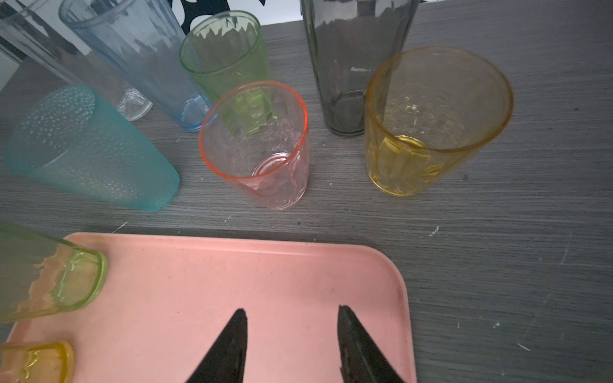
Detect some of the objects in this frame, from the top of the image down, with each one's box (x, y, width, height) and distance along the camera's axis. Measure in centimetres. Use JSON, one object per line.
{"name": "clear glass", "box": [300, 0, 119, 137], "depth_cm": 14.6}
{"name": "clear glass", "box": [59, 0, 150, 131], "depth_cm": 18.8}
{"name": "clear glass", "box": [180, 11, 89, 91], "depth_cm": 22.3}
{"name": "clear glass", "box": [366, 47, 147, 149], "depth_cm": 18.5}
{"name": "clear glass", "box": [5, 85, 174, 126], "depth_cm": 16.6}
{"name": "pink tray", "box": [9, 233, 407, 150], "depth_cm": 21.1}

